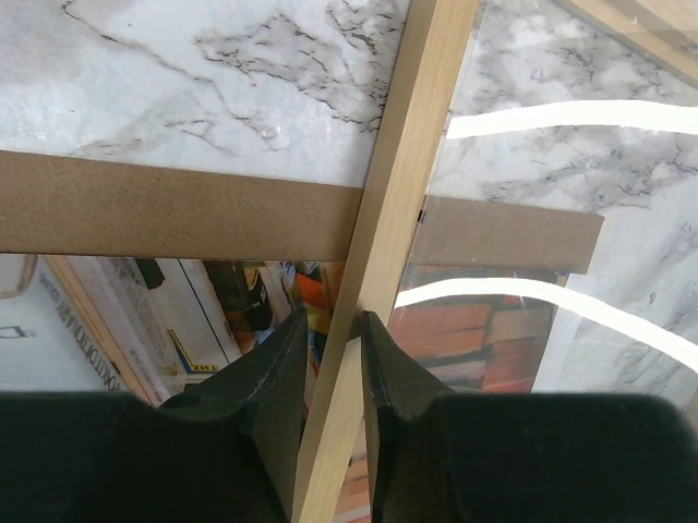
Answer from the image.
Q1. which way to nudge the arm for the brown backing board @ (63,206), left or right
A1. left

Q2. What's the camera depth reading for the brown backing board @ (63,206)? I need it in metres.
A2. 0.117 metres

